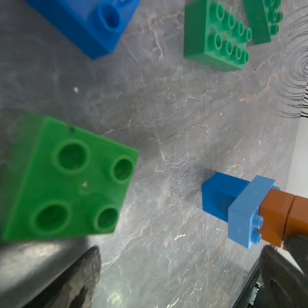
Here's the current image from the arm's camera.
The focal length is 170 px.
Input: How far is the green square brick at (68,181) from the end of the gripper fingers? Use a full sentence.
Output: From the end effector fingertips to the green square brick at (68,181) it is 7.0 cm.
